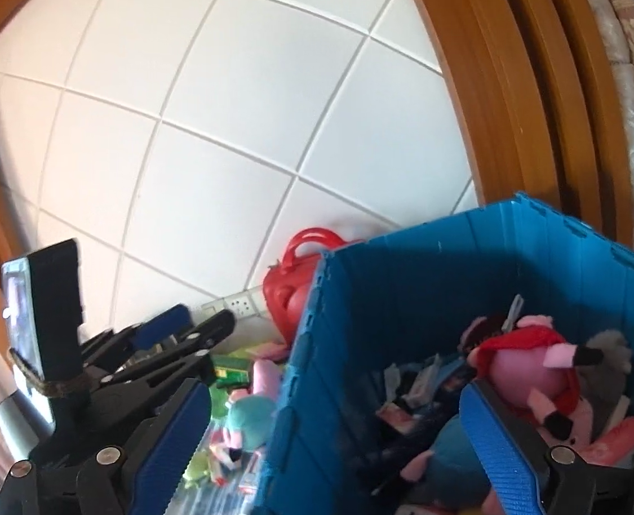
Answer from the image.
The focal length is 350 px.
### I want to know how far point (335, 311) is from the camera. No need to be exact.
51 centimetres

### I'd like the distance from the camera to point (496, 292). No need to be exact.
62 centimetres

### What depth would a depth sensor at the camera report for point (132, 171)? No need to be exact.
89 centimetres

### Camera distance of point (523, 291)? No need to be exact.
59 centimetres

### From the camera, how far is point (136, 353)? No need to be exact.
23 centimetres

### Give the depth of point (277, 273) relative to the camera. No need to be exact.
84 centimetres

